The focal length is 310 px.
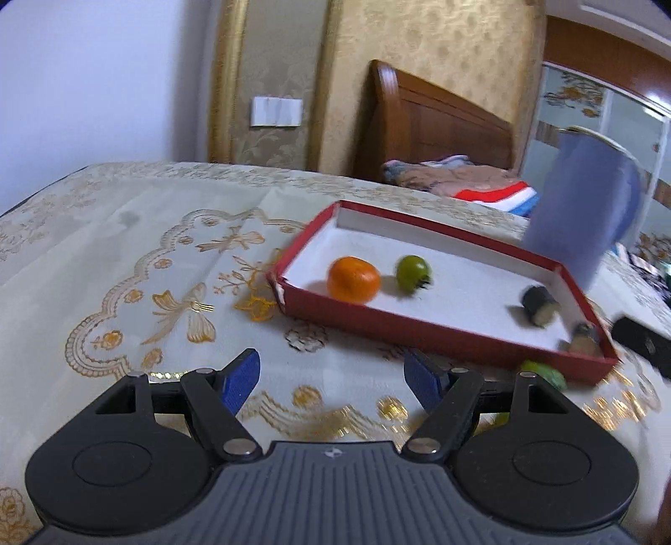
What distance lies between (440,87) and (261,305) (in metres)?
1.549

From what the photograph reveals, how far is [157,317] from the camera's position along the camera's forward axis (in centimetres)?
21.4

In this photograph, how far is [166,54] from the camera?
605 mm

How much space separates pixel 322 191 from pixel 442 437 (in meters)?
0.486

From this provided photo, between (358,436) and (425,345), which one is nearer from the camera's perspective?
(358,436)

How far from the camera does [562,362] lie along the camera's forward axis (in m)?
0.199

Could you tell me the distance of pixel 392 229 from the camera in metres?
0.378

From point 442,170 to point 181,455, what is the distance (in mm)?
1359

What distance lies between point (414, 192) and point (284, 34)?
0.641 m

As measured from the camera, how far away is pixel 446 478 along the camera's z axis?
0.049 metres

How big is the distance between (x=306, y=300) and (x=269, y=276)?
0.033m

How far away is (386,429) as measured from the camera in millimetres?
171

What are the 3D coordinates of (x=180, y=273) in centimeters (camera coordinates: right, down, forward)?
(-14.0, -0.5, 26.5)

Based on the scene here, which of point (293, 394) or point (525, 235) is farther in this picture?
point (525, 235)

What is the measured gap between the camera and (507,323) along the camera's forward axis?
0.893 ft

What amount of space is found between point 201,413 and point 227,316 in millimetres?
166

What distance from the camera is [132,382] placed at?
0.268 ft

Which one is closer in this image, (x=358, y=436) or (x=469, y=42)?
(x=358, y=436)

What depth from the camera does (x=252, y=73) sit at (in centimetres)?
73.0

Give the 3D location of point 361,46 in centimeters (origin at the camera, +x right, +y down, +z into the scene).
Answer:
(10.8, -88.3, 94.8)

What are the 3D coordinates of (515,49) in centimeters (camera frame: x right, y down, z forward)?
(147.9, -185.6, 169.4)

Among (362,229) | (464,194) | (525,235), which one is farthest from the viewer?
(464,194)

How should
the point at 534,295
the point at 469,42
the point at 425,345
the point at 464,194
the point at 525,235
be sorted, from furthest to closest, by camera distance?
the point at 469,42, the point at 464,194, the point at 525,235, the point at 534,295, the point at 425,345
